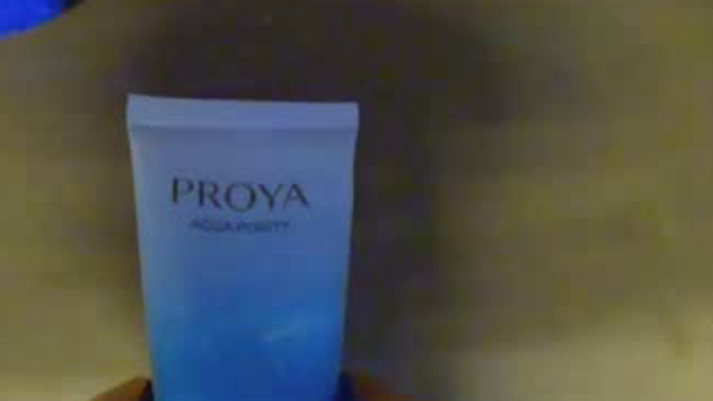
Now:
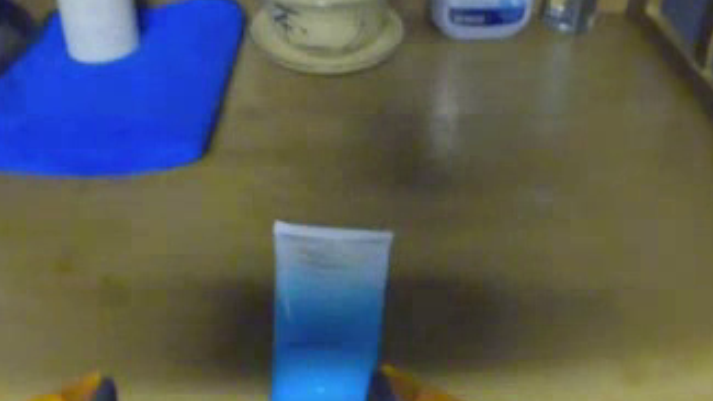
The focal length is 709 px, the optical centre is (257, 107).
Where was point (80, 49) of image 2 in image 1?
out of view
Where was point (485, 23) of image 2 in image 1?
out of view
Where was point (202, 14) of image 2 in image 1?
out of view
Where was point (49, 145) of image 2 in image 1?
out of view
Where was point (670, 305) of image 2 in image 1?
out of view
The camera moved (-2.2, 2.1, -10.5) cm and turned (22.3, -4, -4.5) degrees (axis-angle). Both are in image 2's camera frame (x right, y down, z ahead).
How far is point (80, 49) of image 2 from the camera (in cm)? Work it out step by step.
In image 1: out of view, so can't triangulate
Estimated depth ≈ 40.2 cm
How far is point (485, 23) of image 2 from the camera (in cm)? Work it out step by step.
In image 1: out of view, so can't triangulate
Estimated depth ≈ 41.2 cm
